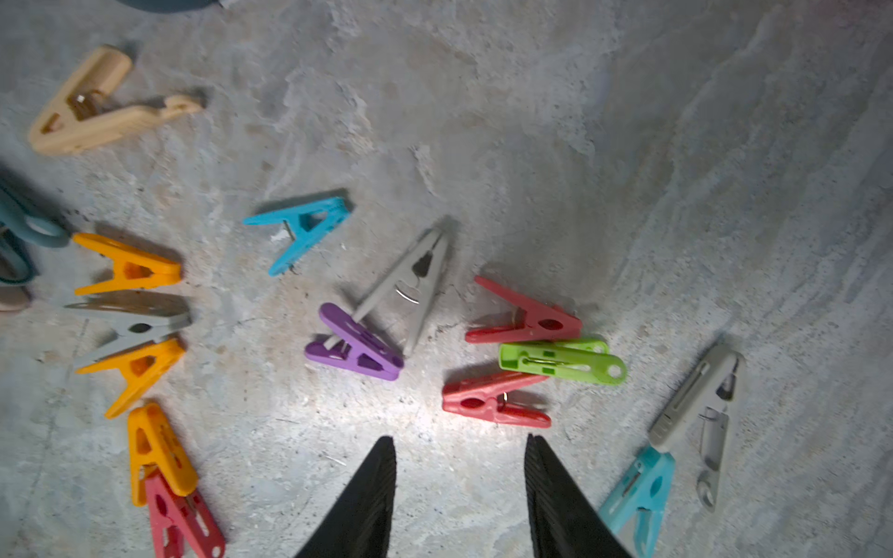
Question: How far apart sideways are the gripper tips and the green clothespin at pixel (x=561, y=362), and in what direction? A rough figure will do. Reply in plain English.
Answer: The lateral shift required before the jaws line up with the green clothespin at pixel (x=561, y=362) is 5 cm to the right.

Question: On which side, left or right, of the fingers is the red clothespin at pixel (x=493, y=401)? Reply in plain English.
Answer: The red clothespin at pixel (x=493, y=401) lies to the gripper's right.

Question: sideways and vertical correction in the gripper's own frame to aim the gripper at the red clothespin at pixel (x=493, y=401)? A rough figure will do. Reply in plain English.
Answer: The sideways and vertical offset from the gripper's axis to the red clothespin at pixel (x=493, y=401) is 2 cm to the right and 3 cm down.

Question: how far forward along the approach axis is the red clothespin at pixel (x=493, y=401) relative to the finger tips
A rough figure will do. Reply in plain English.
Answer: The approach-axis offset between the TCP and the red clothespin at pixel (x=493, y=401) is 5 cm.

